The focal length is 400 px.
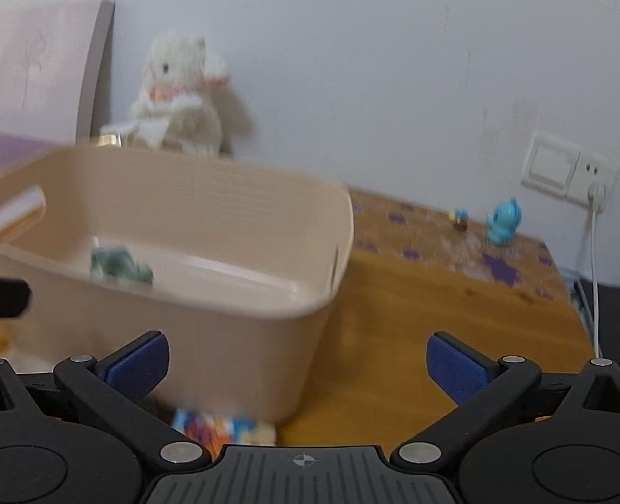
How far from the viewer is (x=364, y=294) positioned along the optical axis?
41.4cm

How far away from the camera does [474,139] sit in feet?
1.888

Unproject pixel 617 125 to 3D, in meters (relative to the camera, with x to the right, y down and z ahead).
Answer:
(0.497, -0.198, 0.490)

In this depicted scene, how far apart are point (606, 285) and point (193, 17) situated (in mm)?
857

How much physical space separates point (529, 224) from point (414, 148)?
236mm

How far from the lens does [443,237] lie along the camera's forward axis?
556mm

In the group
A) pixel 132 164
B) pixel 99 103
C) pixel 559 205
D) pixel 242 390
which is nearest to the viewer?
pixel 242 390

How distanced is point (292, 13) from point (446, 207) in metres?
0.398

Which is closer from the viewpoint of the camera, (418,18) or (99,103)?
(418,18)

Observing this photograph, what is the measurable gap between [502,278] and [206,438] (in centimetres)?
41.4

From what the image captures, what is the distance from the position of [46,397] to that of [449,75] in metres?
0.615

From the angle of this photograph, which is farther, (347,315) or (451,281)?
(451,281)

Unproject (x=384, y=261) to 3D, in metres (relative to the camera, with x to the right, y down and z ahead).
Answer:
(0.088, 0.012, 0.476)

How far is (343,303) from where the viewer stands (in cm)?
39.4

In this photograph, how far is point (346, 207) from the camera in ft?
1.032

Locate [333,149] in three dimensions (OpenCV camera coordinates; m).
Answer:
(0.039, -0.166, 0.642)

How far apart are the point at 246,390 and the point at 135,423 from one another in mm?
161

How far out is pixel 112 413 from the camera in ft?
0.218

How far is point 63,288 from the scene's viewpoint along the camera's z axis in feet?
0.622

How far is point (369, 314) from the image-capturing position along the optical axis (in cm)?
38.6

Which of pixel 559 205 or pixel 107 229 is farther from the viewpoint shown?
pixel 559 205

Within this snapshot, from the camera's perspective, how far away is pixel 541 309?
432mm

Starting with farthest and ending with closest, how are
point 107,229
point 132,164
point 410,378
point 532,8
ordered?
point 532,8 → point 107,229 → point 132,164 → point 410,378
